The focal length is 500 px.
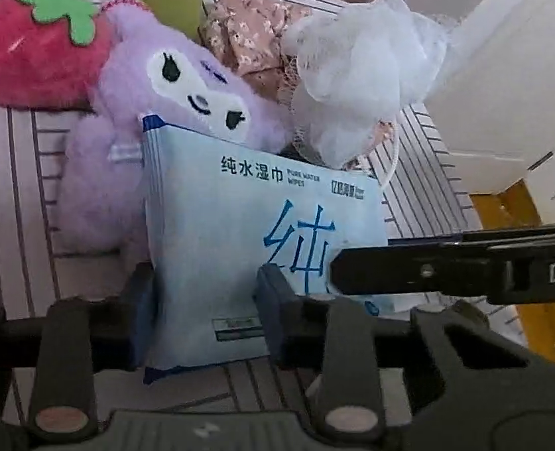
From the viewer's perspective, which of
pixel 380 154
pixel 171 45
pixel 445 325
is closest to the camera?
pixel 445 325

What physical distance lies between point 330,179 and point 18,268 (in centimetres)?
12.2

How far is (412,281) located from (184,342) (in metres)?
0.08

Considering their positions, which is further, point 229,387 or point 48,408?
point 229,387

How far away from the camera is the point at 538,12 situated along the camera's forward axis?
71.7 cm

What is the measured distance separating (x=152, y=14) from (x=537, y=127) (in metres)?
1.28

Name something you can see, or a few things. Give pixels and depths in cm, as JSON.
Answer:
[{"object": "wipes pack", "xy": [238, 229], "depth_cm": 16.1}]

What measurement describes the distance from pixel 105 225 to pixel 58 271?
0.03 metres

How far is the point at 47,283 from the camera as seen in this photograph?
0.15 metres

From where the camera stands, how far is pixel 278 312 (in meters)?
0.12

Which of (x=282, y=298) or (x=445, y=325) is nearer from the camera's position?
(x=445, y=325)

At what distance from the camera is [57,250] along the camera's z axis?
0.530 feet

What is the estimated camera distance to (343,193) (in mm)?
202

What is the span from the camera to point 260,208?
168 mm

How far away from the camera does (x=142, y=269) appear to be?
145mm

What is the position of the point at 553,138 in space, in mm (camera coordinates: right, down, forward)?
(855, -233, 1332)

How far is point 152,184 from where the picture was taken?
143 mm

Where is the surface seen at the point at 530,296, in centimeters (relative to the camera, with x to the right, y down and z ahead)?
(7.7, 2.3, 13.5)
